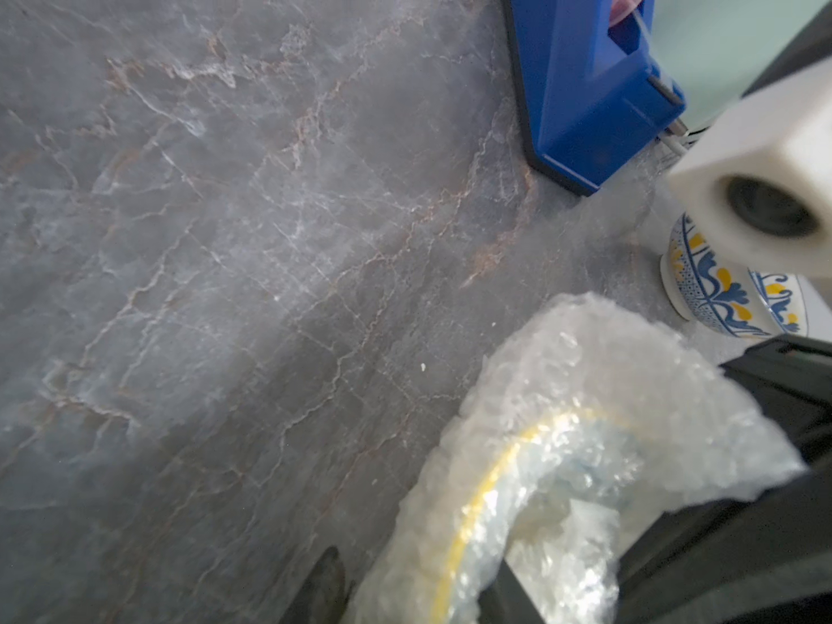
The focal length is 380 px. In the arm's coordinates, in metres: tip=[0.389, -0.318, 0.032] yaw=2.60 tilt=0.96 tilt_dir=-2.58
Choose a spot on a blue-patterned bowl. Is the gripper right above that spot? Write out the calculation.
Blue-patterned bowl: pixel (746, 302)
Spot straight below the gripper: (365, 546)
Offset right in the picture ≈ 0.231 m
Offset up in the picture ≈ 0.115 m
Picture right, in the arm's axes = (cos(yaw), sin(yaw)) = (cos(2.60), sin(2.60)) = (-0.857, 0.516)
Picture up, in the arm's axes = (-sin(yaw), cos(yaw)) = (-0.516, -0.857)
Move = offset right × picture right + offset up × picture up = 0.231 × (-0.857, 0.516) + 0.115 × (-0.516, -0.857) = (-0.257, 0.021) m
Goal = tip + move = (0.389, -0.318) + (-0.257, 0.021) = (0.132, -0.297) m
Length of the move = √((-0.257)² + 0.021²) = 0.258 m
Lined up (within 0.02 m)? 0.258 ≥ 0.02, so no
